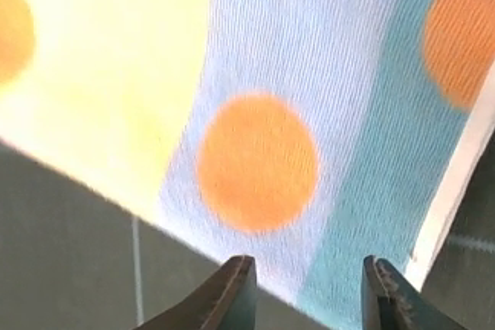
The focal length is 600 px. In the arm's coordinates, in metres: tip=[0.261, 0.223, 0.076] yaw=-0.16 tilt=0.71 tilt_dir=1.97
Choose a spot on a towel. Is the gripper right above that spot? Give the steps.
Towel: pixel (275, 71)
Spot straight below the gripper: (368, 223)
Error right in the image ≈ -0.032 m
Error up in the image ≈ 0.046 m
Image right, in the arm's axes = (cos(yaw), sin(yaw)) = (cos(-0.16), sin(-0.16)) = (0.987, -0.159)
Image up, in the arm's axes = (-sin(yaw), cos(yaw)) = (0.159, 0.987)
Move = error right × image right + error up × image up = -0.032 × (0.987, -0.159) + 0.046 × (0.159, 0.987) = (-0.024, 0.050) m
Target = tip + move = (0.261, 0.223) + (-0.024, 0.050) = (0.237, 0.273) m
Length of the move = √((-0.024)² + 0.050²) = 0.055 m
Lined up (within 0.02 m)? 0.055 ≥ 0.02, so no
